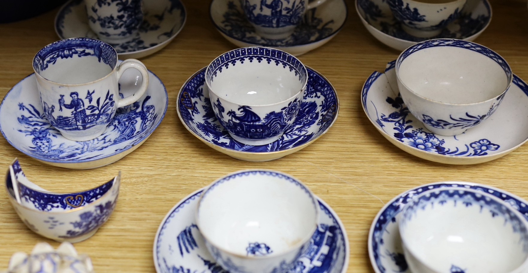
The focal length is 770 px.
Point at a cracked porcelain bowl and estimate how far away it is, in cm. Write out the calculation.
Location: (61, 207)
Edge pixels: (9, 198), (110, 215)
Span in pixels = sqrt((110 - 9)^2 + (215 - 198)^2) = 102 px
Physical span: about 6.8 cm
Depth = focal length * physical span / span in pixels = 770 * 6.8 / 102 = 51.3 cm
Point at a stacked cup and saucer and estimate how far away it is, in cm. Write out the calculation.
Location: (257, 103)
Edge pixels: (176, 103), (338, 105)
Span in pixels = sqrt((338 - 176)^2 + (105 - 103)^2) = 162 px
Physical span: about 12.8 cm
Depth = focal length * physical span / span in pixels = 770 * 12.8 / 162 = 60.8 cm
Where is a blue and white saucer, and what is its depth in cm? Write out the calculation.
Location: (292, 138)
Edge pixels: (181, 119), (336, 118)
Span in pixels = sqrt((336 - 181)^2 + (119 - 118)^2) = 155 px
Physical span: about 12.2 cm
Depth = focal length * physical span / span in pixels = 770 * 12.2 / 155 = 60.6 cm
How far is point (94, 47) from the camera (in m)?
0.604
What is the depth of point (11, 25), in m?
0.737
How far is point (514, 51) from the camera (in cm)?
70.1
